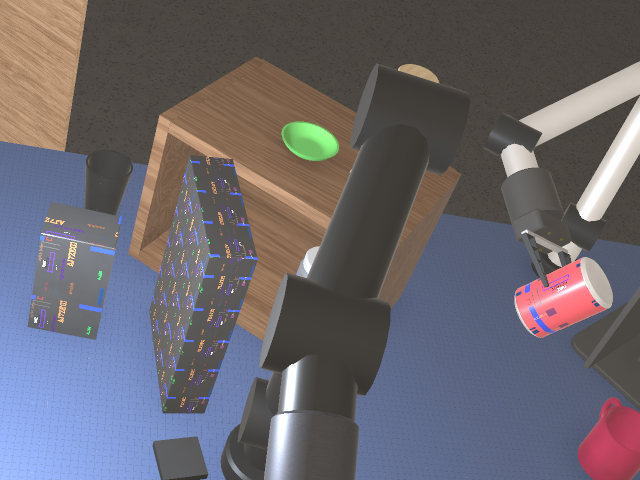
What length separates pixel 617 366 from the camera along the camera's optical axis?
149.9 cm

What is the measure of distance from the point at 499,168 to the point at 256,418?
230.6 cm

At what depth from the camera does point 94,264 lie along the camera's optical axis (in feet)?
3.777

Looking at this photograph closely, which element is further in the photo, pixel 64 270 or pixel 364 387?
pixel 64 270

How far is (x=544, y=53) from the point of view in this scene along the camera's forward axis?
4.021 metres

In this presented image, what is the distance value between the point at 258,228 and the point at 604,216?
2014mm

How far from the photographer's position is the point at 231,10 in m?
3.487

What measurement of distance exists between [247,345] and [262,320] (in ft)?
0.142

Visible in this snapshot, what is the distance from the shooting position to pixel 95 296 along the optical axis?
118.7 cm

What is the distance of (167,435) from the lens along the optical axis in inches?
45.75

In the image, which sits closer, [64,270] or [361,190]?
[361,190]

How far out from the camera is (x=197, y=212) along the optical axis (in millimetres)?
1076

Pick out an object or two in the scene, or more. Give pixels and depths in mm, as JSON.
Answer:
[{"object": "mug", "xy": [606, 450], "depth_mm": 1287}, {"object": "cup", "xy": [106, 188], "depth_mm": 1348}]

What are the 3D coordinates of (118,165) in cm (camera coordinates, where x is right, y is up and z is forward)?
(-29.8, 11.0, 139.2)

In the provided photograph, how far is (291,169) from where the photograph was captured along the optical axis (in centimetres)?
121.7

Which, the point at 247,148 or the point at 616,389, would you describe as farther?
the point at 616,389

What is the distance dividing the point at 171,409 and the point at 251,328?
7.57 inches

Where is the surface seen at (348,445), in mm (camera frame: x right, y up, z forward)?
(21, -152, 698)
